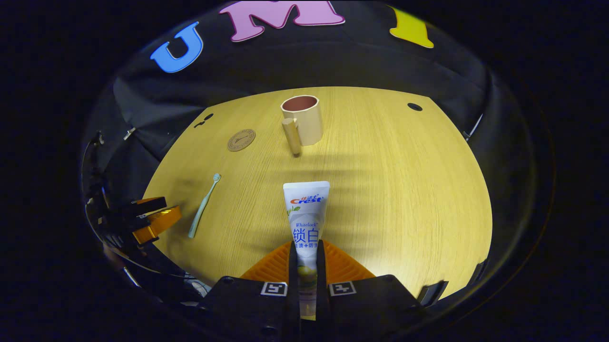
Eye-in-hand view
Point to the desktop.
<404, 190>
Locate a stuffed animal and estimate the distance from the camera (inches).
can't see any stuffed animal
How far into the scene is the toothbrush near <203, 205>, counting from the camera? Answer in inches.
12 inches
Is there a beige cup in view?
yes
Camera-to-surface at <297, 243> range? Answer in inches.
5 inches
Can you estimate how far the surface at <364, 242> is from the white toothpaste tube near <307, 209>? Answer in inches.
5 inches
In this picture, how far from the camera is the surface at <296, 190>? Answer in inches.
6 inches
